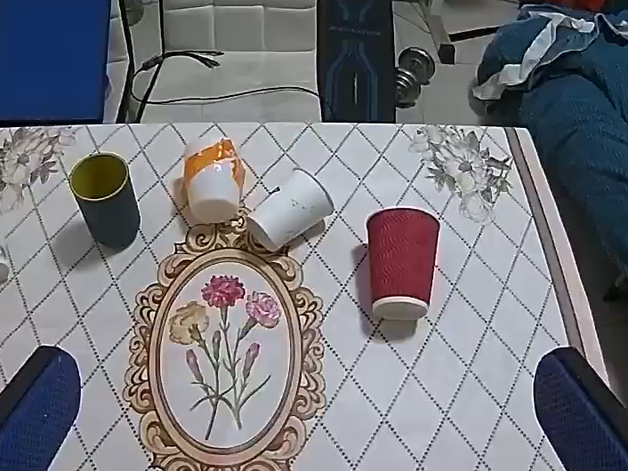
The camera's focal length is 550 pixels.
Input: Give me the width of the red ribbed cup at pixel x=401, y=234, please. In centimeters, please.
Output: 7.1
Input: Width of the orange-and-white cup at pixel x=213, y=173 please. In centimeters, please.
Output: 7.4
